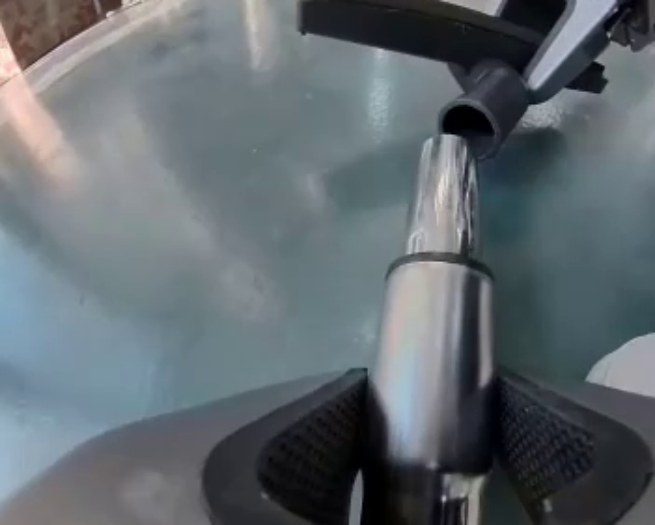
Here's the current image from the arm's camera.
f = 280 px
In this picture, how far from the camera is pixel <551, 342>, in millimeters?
~105 millimeters.

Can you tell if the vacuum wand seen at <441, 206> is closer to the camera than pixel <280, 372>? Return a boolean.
True

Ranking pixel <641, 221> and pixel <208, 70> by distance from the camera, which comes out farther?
Pixel <208, 70>.

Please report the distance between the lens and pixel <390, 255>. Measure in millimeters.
~140 millimeters.

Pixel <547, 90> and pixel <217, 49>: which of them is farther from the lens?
Pixel <217, 49>.

